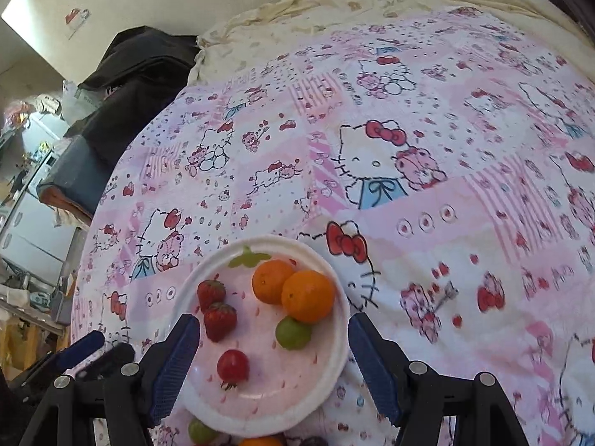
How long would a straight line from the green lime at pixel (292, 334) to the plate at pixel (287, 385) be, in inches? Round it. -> Around 2 in.
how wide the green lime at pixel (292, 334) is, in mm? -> I'd estimate 31 mm.
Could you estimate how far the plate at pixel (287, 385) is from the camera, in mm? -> About 211 mm from the camera.
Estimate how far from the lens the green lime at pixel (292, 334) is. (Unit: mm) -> Its depth is about 209 mm.
